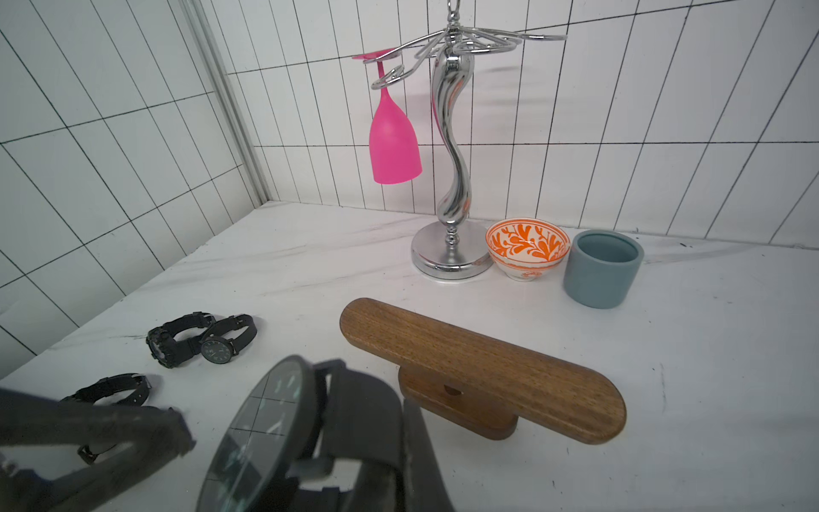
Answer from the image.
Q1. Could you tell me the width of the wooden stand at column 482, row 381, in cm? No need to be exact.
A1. Approximately 9 centimeters.

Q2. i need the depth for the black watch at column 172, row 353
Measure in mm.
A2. 379 millimeters or so.

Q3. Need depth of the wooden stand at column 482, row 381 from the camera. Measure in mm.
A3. The depth is 245 millimeters.

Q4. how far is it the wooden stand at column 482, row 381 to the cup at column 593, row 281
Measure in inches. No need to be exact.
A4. That's roughly 9 inches.

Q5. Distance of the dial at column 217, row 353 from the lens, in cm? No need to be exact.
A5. Around 38 centimeters.

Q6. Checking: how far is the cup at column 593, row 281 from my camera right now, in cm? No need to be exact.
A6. Depth: 36 centimeters.

